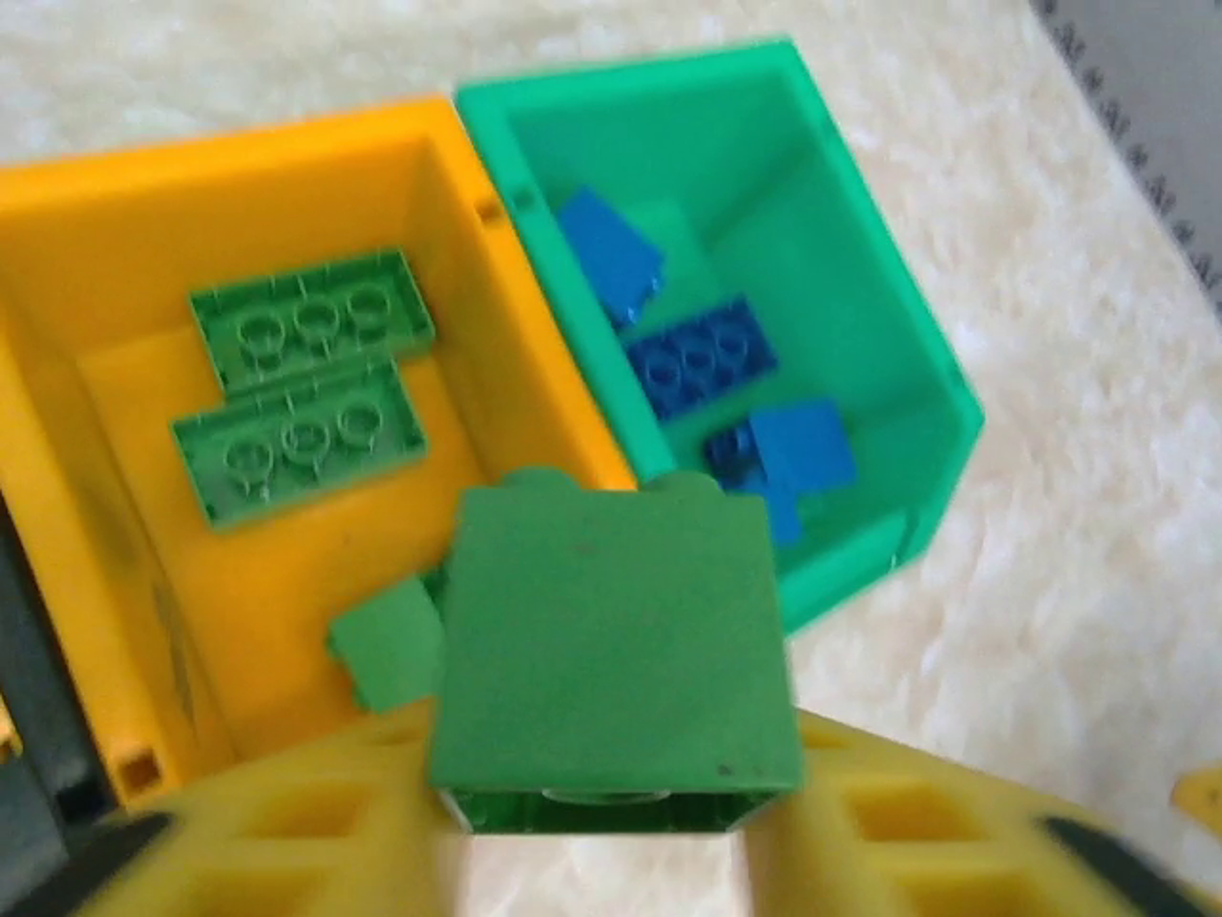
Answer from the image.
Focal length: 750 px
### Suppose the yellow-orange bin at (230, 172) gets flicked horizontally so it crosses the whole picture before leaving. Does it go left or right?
right

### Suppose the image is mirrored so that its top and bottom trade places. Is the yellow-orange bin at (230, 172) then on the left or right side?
left

